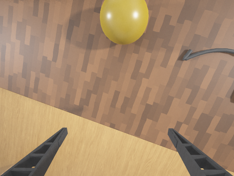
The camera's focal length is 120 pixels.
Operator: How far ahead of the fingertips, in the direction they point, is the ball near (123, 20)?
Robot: 0.048 meters
